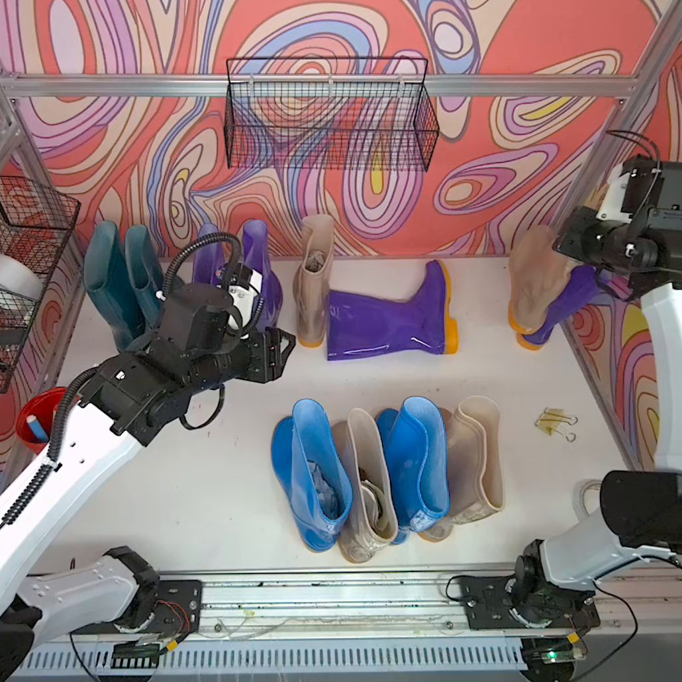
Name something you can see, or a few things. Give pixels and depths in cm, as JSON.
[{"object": "yellow paper clips", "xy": [552, 421], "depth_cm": 93.1}, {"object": "grey tape roll in basket", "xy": [7, 272], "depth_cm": 74.9}]
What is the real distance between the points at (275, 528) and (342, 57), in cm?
85.2
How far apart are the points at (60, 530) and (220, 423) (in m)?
0.213
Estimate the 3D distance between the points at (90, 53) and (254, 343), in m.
0.662
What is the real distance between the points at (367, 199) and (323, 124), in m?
0.221
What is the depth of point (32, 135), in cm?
99.2
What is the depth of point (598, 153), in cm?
101.8
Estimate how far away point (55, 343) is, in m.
1.112
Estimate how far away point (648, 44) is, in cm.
86.4
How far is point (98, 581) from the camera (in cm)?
58.2
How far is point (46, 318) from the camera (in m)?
1.100
